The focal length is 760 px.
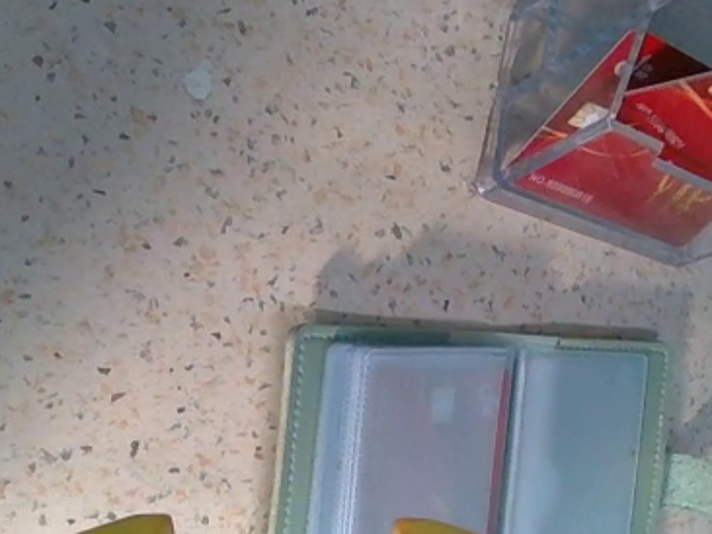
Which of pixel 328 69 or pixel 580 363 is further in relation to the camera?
pixel 580 363

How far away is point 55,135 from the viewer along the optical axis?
6.83 inches

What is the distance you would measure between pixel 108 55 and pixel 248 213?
53 millimetres

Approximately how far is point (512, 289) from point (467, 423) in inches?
1.93

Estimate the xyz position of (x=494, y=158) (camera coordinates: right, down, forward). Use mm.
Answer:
(42, -33, 238)

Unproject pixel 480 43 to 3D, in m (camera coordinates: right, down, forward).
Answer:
(0.038, -0.069, 0.242)

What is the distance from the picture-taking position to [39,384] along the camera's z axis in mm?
174

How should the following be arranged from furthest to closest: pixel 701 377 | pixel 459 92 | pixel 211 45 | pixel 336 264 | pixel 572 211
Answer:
pixel 701 377 > pixel 572 211 > pixel 459 92 > pixel 336 264 > pixel 211 45

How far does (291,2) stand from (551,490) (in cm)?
17.4

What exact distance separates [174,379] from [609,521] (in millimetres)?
169

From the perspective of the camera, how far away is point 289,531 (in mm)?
204

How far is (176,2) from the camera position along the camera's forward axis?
18.8 centimetres

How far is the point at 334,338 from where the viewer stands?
0.210 meters

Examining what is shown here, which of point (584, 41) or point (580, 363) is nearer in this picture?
point (584, 41)

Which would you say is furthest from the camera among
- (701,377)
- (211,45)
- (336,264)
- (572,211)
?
(701,377)

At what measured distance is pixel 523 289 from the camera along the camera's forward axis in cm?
25.6

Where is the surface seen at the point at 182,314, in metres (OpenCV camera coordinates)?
(-0.045, 0.012, 0.193)

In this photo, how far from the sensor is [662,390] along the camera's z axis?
0.937ft

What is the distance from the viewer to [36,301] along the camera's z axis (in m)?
0.173

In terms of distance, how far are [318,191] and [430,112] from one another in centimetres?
4.6

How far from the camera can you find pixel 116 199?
0.598 feet

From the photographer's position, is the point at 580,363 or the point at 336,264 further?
the point at 580,363
